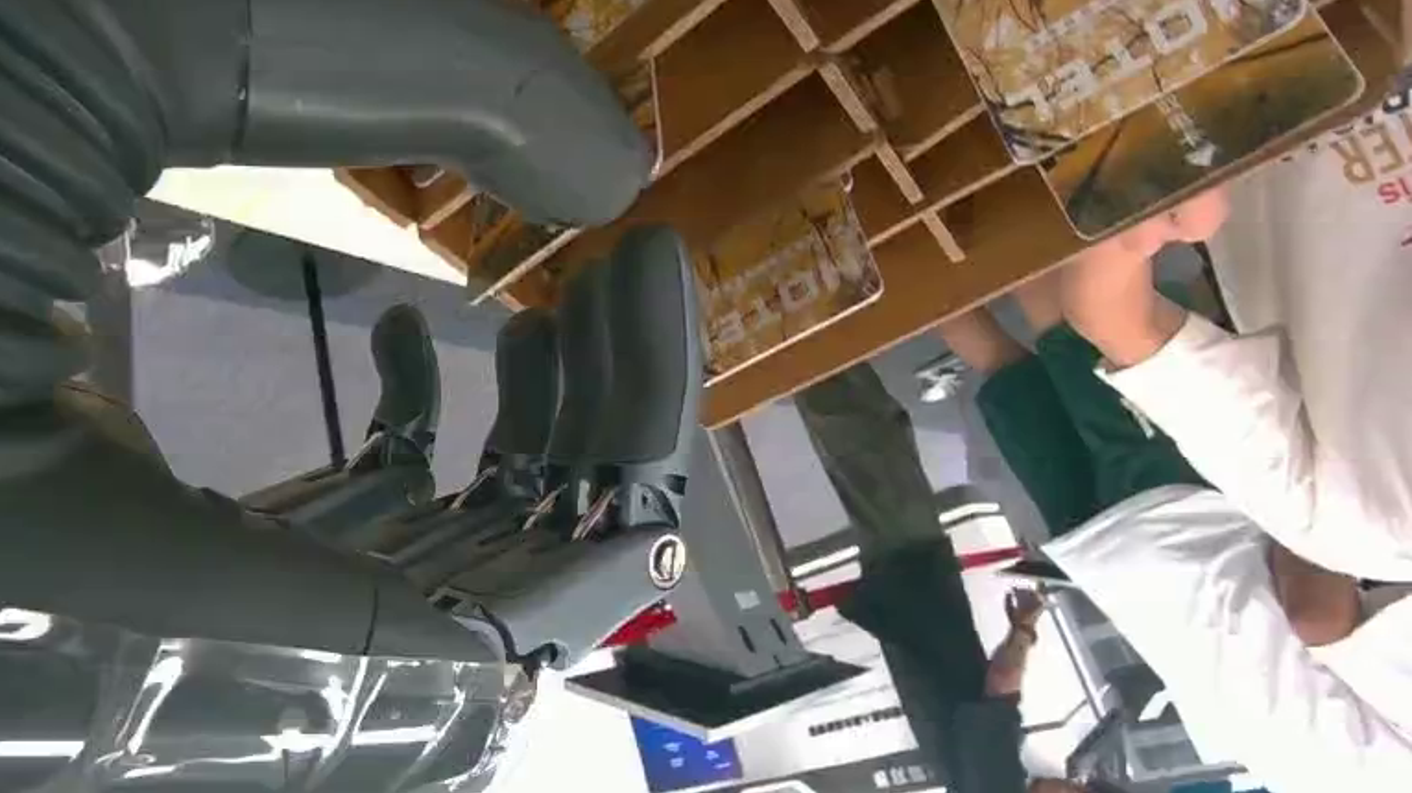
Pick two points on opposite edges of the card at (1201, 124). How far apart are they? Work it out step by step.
Actual size ≈ 2.2 cm
Opposite edges: (1181, 88), (1231, 177)
Size in the image = √((1231 − 1181)² + (177 − 88)²) = 102 px
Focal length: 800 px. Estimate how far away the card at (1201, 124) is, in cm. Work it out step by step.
Depth = focal length × actual size ÷ size in the image = 800 × 2.2 ÷ 102 = 17.3 cm
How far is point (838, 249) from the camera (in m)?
0.183
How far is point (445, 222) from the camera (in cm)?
20.1
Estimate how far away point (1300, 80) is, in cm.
15.9
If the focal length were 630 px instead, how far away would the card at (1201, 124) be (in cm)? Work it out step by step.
Depth = focal length × actual size ÷ size in the image = 630 × 2.2 ÷ 102 = 13.6 cm
